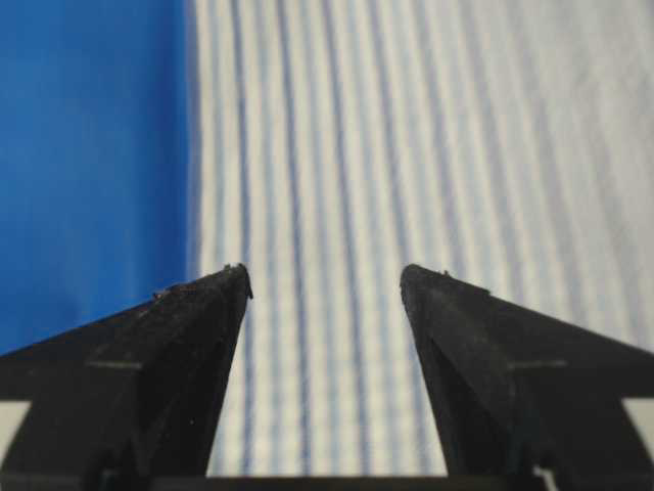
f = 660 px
Which is farther out, point 77,345 or point 364,462?
Point 364,462.
how far is the striped towel at 410,153 from point 601,220 in real life
Give it in cm. Round it.
10 centimetres.
Order point 338,360 and point 114,36 by distance to the camera: which is closest?
Point 338,360.
